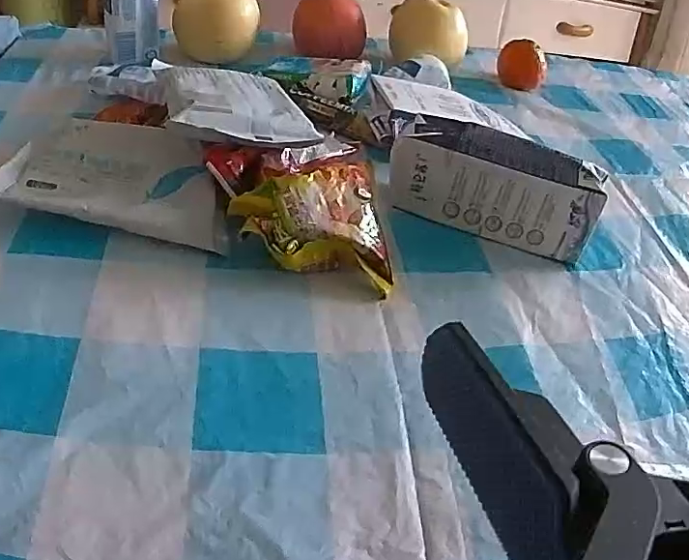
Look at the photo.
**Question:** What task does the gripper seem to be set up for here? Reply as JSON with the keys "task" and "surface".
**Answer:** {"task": "picking up or sorting packaged items", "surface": "table"}

**Question:** I'd like the distance from the camera to the orange seen at (x=522, y=64).
**Answer:** It's 0.546 m away.

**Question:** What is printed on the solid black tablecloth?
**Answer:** It's blue and white checked, not black.

**Question:** From where this photo was taken, how far away is the red apple seen at (x=328, y=22)?
**Answer:** Maybe 0.509 m.

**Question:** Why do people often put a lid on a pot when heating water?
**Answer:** A lid keeps the heat in, so the water boils faster.

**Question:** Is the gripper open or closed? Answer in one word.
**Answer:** Open

